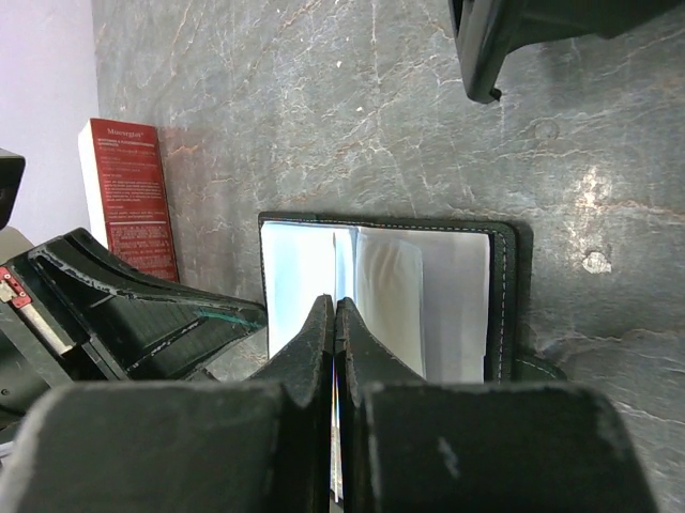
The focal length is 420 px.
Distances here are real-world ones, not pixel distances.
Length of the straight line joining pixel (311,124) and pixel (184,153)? Approximately 17.6 cm.
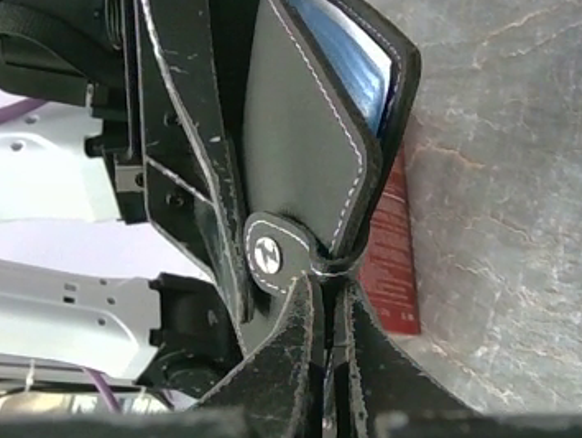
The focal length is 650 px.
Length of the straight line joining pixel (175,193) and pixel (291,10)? Approximately 9.3 cm.
